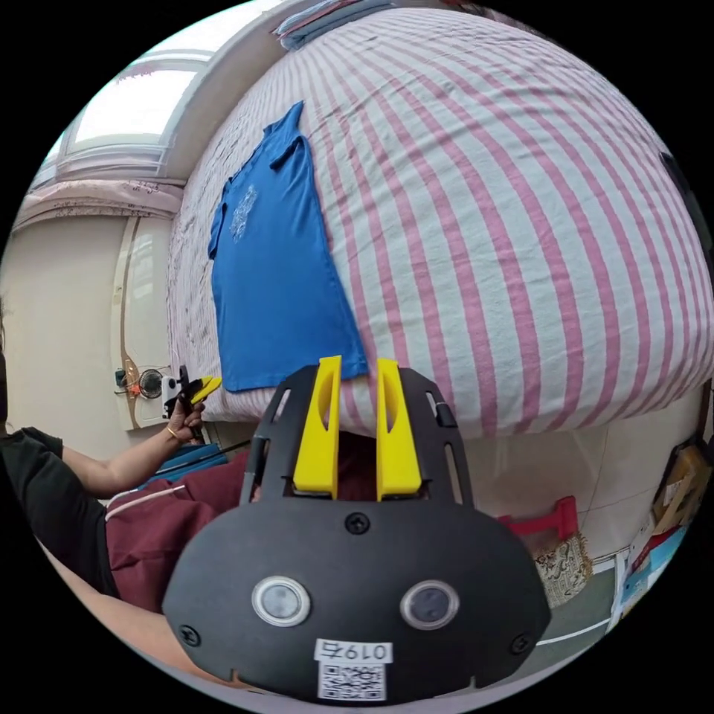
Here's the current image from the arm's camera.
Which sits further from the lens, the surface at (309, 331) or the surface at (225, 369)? the surface at (225, 369)
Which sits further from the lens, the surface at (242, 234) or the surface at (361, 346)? the surface at (242, 234)
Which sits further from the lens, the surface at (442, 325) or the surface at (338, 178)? the surface at (338, 178)
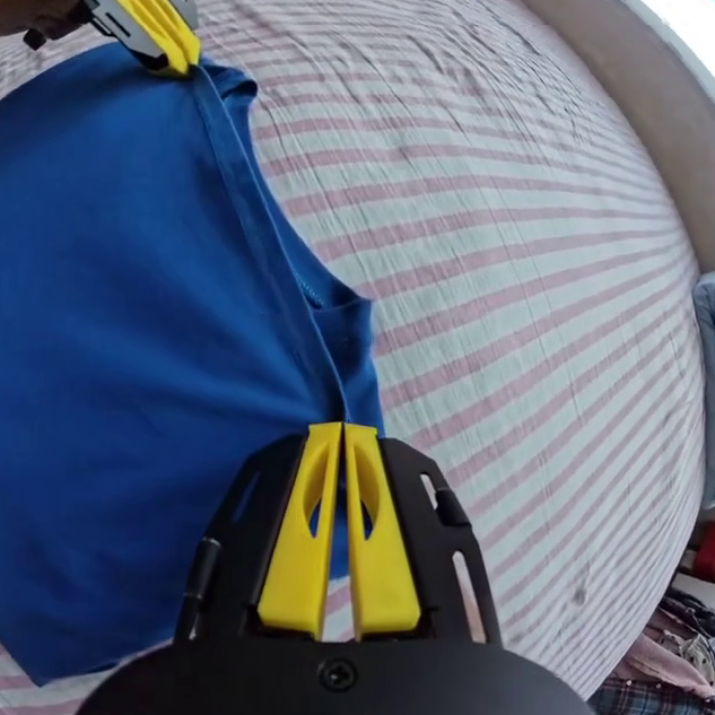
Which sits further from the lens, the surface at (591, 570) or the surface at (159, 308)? the surface at (591, 570)
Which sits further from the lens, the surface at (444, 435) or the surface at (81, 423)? the surface at (444, 435)
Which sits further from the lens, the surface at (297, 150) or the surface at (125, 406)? the surface at (297, 150)
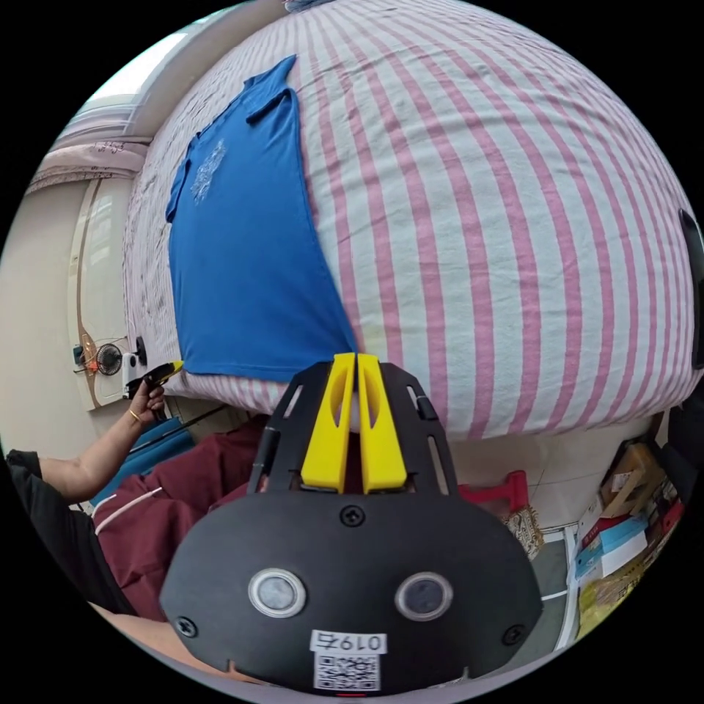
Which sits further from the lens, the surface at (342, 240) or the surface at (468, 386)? the surface at (342, 240)
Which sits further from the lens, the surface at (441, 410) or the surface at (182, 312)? the surface at (182, 312)
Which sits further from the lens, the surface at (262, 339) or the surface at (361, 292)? the surface at (262, 339)
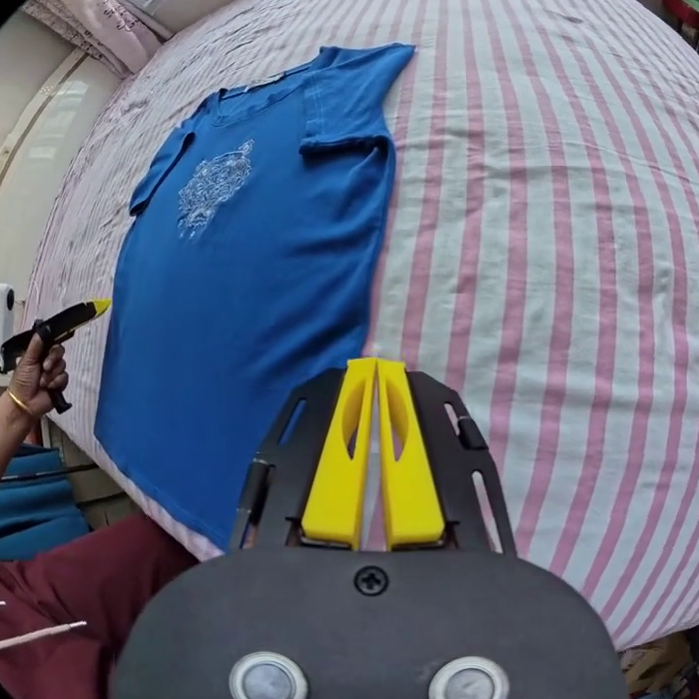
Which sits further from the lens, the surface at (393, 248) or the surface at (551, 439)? the surface at (393, 248)
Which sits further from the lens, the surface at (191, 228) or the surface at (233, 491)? the surface at (191, 228)
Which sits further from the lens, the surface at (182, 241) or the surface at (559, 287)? the surface at (182, 241)
